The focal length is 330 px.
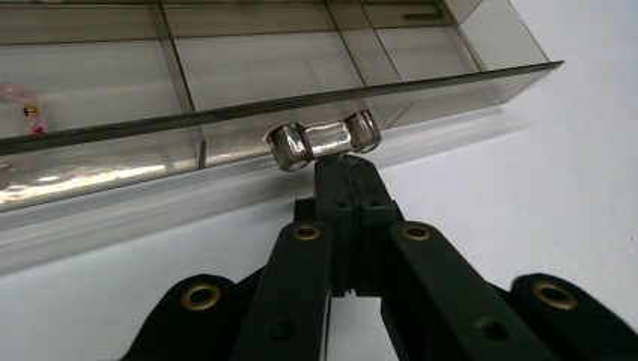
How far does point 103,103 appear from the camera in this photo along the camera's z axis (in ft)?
0.322

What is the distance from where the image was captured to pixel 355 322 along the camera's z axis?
0.099m

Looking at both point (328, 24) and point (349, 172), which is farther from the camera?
point (328, 24)

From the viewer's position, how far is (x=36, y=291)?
0.253ft

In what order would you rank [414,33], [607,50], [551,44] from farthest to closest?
1. [607,50]
2. [551,44]
3. [414,33]

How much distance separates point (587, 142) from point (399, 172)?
0.133 m

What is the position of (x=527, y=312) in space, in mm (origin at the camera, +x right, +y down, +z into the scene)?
(36, 23, 56)

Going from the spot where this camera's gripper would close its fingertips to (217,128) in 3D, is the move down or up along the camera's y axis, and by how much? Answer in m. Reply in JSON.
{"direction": "up", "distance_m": 0.020}

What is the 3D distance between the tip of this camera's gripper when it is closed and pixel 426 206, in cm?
3.3

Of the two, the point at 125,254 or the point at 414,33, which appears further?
the point at 414,33

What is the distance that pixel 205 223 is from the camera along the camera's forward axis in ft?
0.312

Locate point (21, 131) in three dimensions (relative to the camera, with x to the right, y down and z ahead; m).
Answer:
(-0.080, -0.013, 0.088)

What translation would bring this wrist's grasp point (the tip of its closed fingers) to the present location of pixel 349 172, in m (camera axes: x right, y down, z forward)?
(-0.001, -0.010, -0.020)

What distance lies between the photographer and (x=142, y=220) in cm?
9.0

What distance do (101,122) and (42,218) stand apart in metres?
0.031

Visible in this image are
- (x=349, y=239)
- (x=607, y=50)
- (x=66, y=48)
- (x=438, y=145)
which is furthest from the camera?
(x=607, y=50)

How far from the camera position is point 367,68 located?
0.463ft

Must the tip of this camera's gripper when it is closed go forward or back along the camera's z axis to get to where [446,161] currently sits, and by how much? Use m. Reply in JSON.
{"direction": "forward", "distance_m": 0.023}

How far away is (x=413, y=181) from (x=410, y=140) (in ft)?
0.060

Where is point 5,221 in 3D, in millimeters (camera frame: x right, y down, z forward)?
(-76, 10, 79)

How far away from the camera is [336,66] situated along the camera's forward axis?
136 millimetres

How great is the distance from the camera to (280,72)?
125 millimetres

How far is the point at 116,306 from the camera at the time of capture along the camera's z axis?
81 mm

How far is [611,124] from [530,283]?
8.02 inches

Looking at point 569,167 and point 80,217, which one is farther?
point 569,167

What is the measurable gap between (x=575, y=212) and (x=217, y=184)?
0.162 meters
